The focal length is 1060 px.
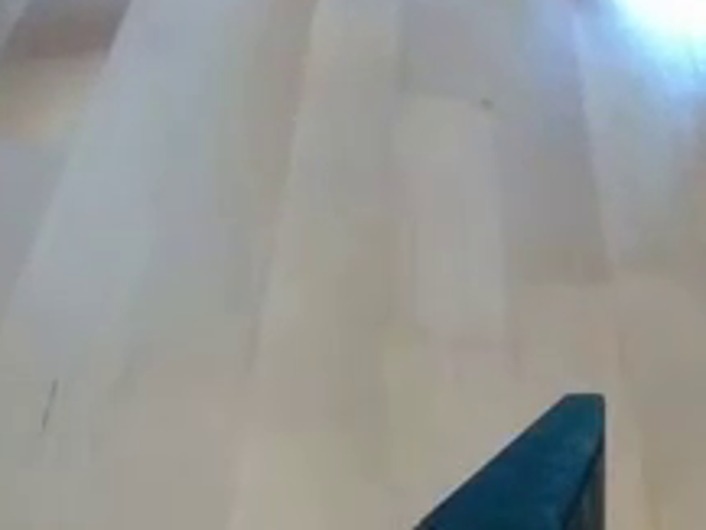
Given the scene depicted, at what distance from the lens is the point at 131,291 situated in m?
0.435

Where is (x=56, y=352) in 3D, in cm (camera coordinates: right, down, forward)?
(-10.3, 3.1, 41.3)

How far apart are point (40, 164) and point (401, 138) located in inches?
6.13

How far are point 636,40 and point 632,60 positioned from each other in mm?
24

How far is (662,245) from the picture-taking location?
0.458 m

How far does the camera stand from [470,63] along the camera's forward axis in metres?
0.560

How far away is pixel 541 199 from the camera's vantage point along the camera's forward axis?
1.578 ft

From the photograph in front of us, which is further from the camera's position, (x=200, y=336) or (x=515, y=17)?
(x=515, y=17)

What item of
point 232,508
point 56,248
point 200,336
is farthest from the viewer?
point 56,248

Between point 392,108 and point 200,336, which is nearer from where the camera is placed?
point 200,336

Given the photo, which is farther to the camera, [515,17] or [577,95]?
[515,17]

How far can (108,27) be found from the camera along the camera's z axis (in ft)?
1.863

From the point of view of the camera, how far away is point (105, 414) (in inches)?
15.48

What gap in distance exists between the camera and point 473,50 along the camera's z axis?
0.568 m

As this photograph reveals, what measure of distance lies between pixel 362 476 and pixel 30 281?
0.510 feet

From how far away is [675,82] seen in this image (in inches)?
21.78

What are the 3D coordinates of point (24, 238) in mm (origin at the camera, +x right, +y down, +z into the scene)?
(-125, -11, 456)

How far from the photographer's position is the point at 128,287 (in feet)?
1.432

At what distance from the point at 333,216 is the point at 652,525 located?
19.4cm

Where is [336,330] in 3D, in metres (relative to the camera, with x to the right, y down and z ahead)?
(-0.004, 0.025, 0.421)

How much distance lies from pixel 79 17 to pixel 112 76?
56 mm

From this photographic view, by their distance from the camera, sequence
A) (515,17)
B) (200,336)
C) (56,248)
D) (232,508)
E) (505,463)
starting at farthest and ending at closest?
(515,17), (56,248), (200,336), (232,508), (505,463)

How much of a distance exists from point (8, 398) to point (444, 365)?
0.151 metres
